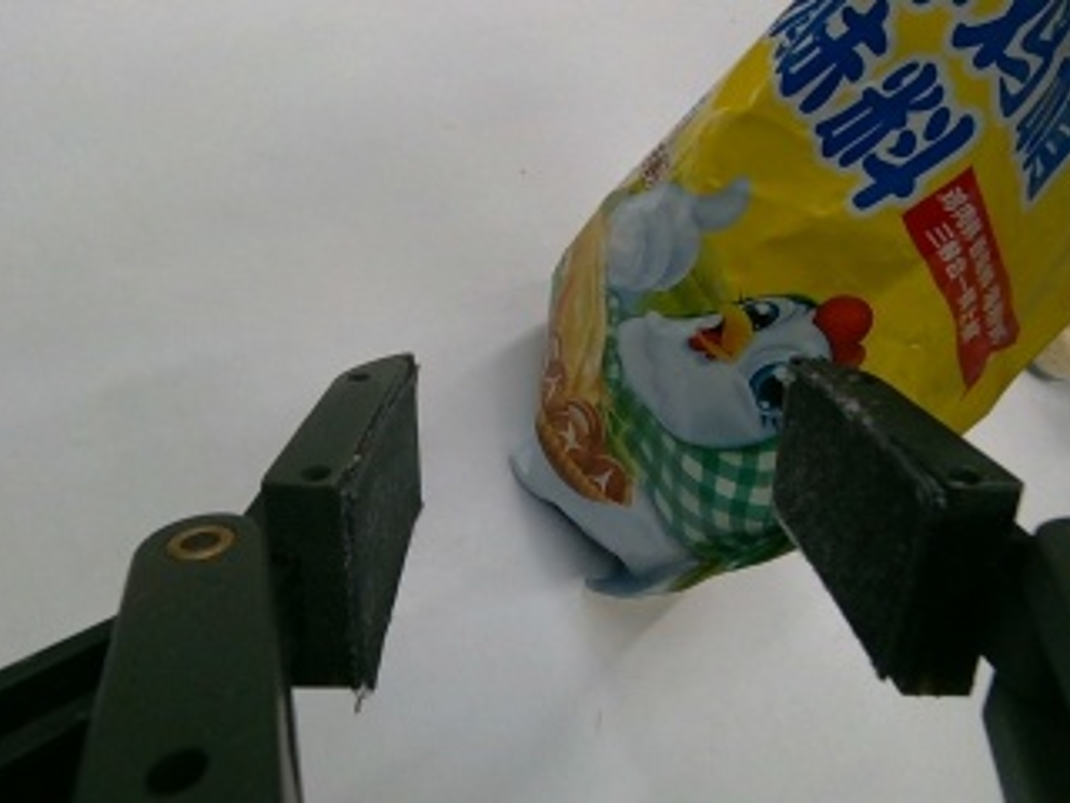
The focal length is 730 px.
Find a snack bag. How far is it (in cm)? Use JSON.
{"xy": [937, 155], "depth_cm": 11.9}
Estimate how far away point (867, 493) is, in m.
0.083
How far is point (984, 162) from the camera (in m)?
0.115
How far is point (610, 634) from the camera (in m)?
0.187
